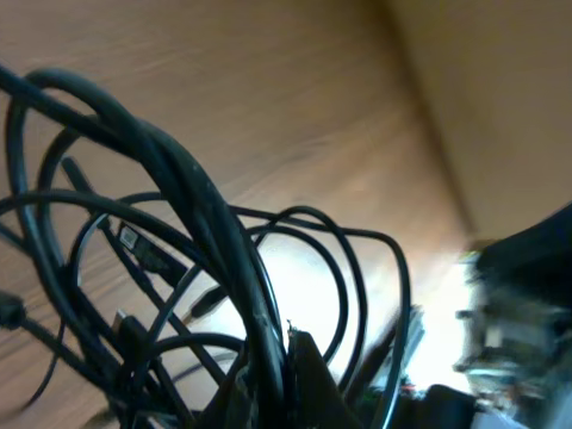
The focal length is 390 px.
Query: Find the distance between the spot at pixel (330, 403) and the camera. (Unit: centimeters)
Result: 6.2
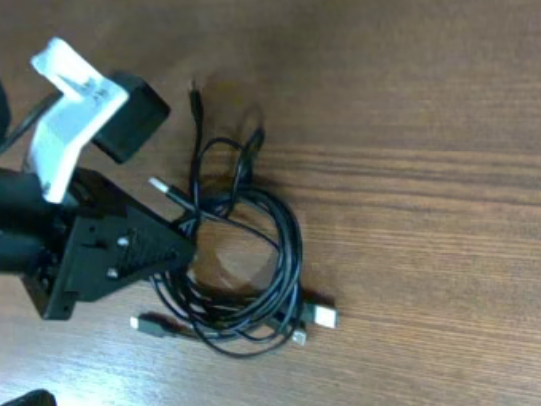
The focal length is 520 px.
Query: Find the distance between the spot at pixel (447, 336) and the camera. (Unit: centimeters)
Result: 28.9
